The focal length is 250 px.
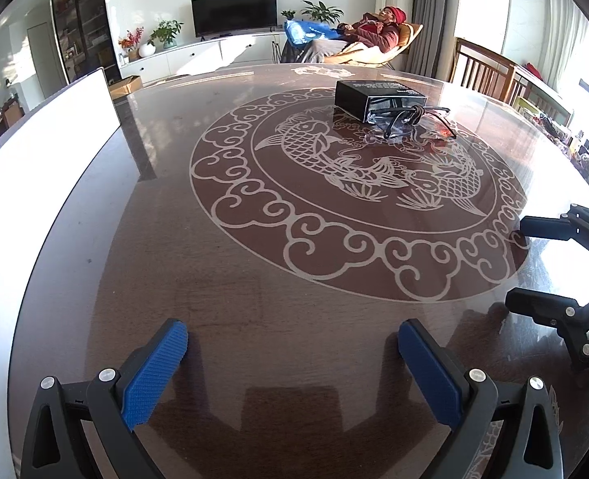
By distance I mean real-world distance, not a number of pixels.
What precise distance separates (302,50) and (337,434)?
6.143ft

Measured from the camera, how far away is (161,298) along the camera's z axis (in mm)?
126

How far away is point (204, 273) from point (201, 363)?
0.052 m

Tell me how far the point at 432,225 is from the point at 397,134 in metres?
0.134

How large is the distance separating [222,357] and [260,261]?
2.27 inches

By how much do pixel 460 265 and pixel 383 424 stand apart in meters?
0.110

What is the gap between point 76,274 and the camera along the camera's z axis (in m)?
0.133

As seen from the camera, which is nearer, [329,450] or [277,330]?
[329,450]

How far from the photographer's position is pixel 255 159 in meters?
0.204

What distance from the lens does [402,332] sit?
0.106 metres

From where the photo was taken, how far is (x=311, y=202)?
0.562 ft

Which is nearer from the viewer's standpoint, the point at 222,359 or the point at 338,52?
the point at 222,359

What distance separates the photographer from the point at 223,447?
3.15 inches

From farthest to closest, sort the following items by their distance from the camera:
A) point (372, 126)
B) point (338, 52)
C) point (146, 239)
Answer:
point (338, 52) > point (372, 126) > point (146, 239)

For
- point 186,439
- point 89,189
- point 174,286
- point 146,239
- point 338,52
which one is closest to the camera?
point 186,439

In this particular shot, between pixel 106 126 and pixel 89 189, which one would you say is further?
pixel 106 126

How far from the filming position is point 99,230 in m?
0.158

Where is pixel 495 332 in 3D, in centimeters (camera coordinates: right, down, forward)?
(12.4, 5.5, 11.0)

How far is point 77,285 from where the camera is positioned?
0.419ft

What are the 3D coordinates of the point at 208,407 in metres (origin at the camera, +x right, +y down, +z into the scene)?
(-0.040, 0.077, 0.092)

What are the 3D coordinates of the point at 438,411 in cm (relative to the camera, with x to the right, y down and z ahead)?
(5.0, 5.9, 6.1)

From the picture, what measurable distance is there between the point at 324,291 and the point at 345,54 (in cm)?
179.7

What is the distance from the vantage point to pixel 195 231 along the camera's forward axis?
155 mm
